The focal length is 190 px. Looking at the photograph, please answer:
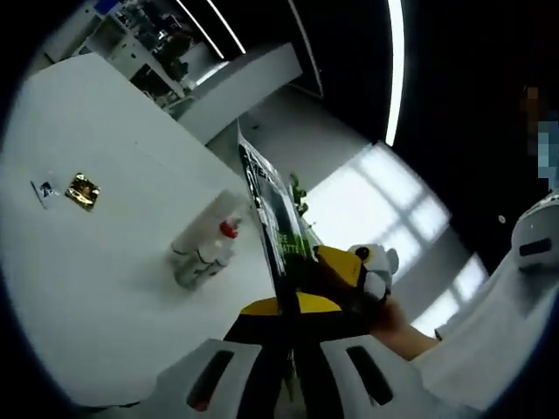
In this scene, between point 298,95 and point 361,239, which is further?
point 298,95

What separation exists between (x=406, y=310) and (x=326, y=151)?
2.683 m

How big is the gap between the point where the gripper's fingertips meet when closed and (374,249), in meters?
0.171

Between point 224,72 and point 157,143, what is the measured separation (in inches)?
106.12

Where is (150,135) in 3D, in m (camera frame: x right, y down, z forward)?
(-0.490, -0.272, 0.513)

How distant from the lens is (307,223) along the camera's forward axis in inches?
103.70

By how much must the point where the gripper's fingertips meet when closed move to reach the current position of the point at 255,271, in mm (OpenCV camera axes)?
(-95, 163, 488)

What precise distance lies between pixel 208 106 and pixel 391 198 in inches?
121.56

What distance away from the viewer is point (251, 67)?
2199mm

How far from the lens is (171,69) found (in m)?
1.834

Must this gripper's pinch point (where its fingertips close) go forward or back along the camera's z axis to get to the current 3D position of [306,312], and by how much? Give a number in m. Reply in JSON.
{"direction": "back", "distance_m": 0.041}

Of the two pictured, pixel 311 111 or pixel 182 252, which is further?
pixel 311 111

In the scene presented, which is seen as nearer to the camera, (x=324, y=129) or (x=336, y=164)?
(x=336, y=164)

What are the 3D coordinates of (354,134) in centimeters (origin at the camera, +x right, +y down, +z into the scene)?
(119.9, -126.7, 280.9)

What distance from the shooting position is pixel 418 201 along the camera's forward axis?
2180mm

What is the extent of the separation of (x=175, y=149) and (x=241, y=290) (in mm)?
623

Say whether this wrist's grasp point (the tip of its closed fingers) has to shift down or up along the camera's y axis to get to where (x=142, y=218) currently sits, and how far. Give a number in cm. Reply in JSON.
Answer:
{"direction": "up", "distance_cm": 3.2}

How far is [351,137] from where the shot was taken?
9.222ft

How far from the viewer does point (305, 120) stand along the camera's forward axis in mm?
3152

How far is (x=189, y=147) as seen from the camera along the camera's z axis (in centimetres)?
84.2

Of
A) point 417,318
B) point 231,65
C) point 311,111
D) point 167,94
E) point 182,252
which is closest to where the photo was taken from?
point 182,252

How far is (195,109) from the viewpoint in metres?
2.311

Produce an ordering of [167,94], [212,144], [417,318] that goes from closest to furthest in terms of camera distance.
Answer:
1. [417,318]
2. [167,94]
3. [212,144]

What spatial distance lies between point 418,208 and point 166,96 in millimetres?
4238

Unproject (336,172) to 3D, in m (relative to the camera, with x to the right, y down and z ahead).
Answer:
(0.809, -0.564, 2.706)

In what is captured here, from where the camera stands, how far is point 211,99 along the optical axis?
233.8 centimetres

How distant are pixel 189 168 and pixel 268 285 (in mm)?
562
